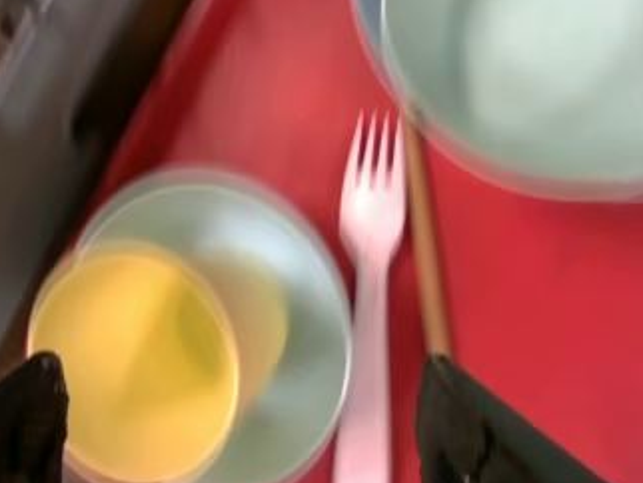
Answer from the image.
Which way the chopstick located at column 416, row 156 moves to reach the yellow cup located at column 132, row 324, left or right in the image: left.
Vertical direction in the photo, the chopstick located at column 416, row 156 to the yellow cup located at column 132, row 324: down.
